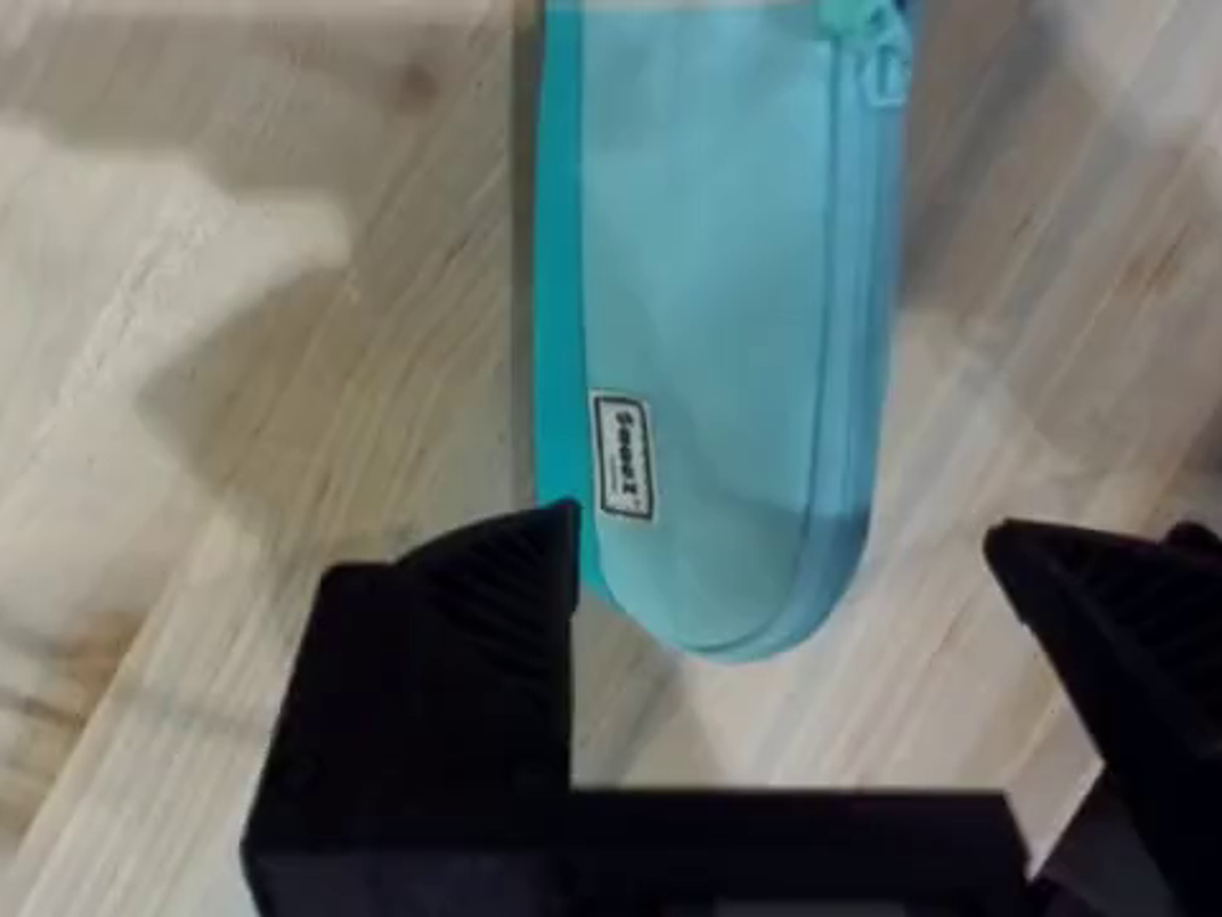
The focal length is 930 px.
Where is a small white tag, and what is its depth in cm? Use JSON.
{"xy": [622, 424], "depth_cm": 23.6}
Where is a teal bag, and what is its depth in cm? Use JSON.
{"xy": [724, 110], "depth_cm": 19.3}
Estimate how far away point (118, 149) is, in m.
0.229
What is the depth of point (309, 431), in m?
0.258
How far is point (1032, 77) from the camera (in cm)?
30.1
